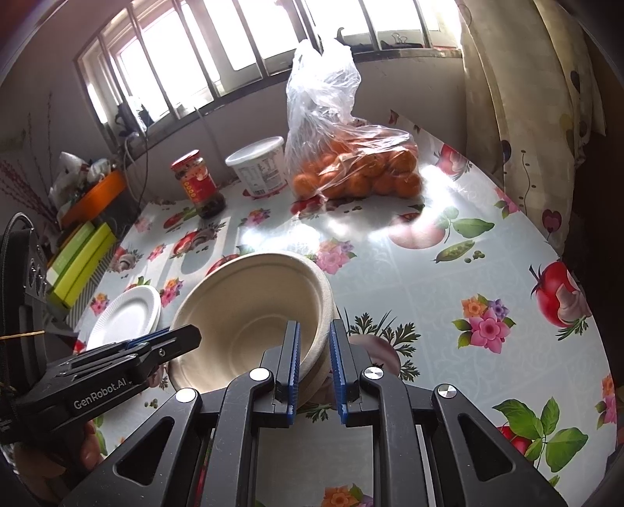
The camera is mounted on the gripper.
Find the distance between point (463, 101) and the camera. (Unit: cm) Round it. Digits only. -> 42
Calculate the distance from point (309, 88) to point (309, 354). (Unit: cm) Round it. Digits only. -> 25
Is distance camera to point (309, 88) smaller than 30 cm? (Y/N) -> Y.
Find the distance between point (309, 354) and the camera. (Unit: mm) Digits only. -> 122
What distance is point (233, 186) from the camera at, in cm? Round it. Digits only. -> 55
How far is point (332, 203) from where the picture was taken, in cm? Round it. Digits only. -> 35
